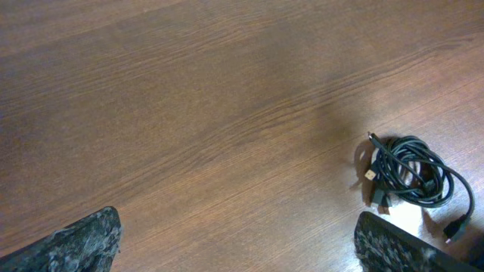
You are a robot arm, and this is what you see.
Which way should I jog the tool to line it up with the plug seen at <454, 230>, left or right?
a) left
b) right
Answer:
b) right
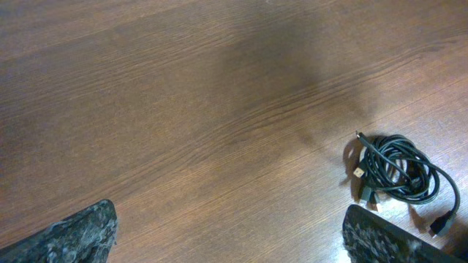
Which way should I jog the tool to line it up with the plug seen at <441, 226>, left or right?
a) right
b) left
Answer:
a) right
